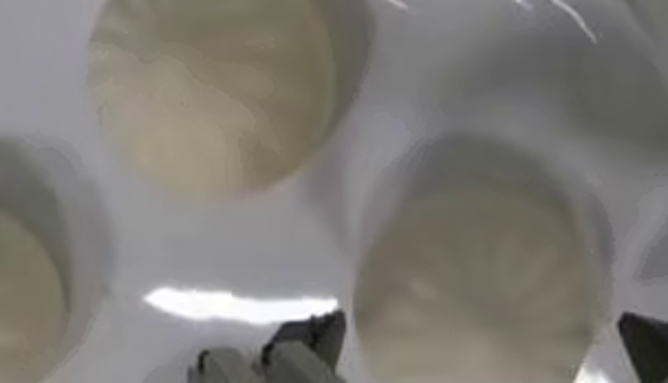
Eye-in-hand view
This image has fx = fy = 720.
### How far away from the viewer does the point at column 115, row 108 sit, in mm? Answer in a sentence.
The distance between the lens and the point at column 115, row 108 is 225 mm.

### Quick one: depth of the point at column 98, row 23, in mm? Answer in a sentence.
The distance between the lens and the point at column 98, row 23 is 231 mm.

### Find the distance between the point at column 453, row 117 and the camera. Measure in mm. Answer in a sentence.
The camera sees the point at column 453, row 117 at a depth of 247 mm.

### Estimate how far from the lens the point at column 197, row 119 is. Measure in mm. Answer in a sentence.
The estimated depth of the point at column 197, row 119 from the camera is 216 mm.

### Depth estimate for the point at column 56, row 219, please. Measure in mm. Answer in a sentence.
The image puts the point at column 56, row 219 at a depth of 269 mm.

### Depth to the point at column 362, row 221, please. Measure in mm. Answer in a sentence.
The point at column 362, row 221 is at a depth of 257 mm.

